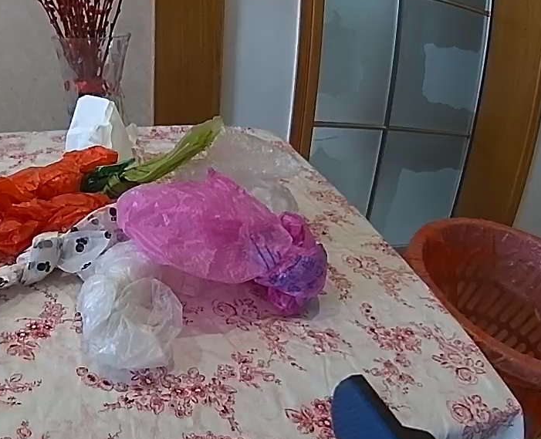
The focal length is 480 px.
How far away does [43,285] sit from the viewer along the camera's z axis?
32.3cm

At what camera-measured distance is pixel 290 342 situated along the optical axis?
0.317m

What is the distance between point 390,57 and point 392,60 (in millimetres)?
13

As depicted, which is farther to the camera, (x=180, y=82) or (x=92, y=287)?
(x=180, y=82)

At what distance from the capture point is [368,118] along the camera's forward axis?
166.6 centimetres

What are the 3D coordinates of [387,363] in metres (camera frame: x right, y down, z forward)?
(0.084, 0.095, 0.312)

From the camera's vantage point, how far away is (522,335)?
0.578 metres

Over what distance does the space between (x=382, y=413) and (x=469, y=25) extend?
1894 millimetres

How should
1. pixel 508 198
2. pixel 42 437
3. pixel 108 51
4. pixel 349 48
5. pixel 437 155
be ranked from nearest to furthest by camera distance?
pixel 42 437, pixel 108 51, pixel 349 48, pixel 508 198, pixel 437 155

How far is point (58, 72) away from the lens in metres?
0.990

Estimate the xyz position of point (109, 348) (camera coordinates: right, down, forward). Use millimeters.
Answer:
(-90, 74, 254)

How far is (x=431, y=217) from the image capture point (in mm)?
1988

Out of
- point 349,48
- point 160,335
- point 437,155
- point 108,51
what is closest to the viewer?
point 160,335

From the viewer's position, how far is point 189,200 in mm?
333

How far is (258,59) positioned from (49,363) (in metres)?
1.013

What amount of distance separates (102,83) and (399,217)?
1.451m

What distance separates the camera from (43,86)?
3.249ft

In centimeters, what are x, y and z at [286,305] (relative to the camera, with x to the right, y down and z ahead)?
(1.3, 6.1, 33.9)

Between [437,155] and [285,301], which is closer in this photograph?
[285,301]

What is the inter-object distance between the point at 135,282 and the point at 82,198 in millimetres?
115

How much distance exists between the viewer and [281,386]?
0.912 feet

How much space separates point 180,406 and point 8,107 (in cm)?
99.4

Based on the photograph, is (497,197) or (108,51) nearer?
(108,51)
